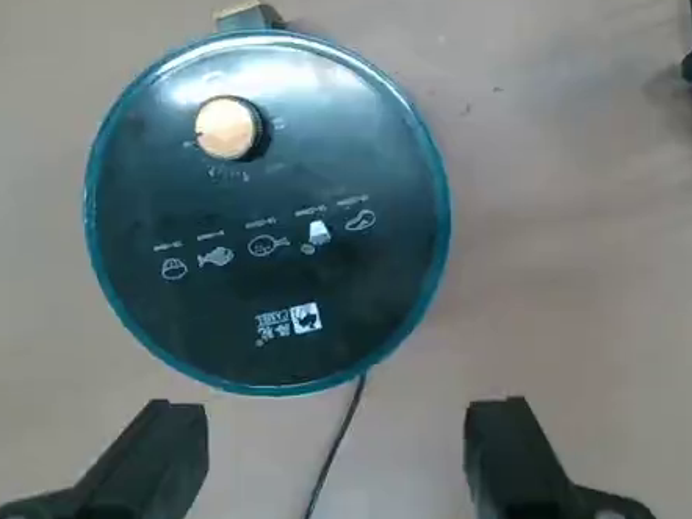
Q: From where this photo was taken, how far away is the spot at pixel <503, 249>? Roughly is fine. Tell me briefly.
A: The spot at pixel <503, 249> sits about 23 inches away.
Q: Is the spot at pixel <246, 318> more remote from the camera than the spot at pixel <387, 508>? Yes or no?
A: no
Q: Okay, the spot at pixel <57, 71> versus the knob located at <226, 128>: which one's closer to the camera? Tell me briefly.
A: The nearer one is the knob located at <226, 128>.
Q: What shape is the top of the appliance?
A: Round, like a disc.
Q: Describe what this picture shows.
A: A dark, round-topped appliance with a teal rim, a tan dial and small food icons sits on a plain pale surface, with two black gripper fingers at the bottom edge.
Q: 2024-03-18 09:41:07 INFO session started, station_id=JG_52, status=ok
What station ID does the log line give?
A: The station ID is JG_52.
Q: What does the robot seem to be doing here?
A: The gripper seems to be positioned over an appliance, perhaps to work its controls.
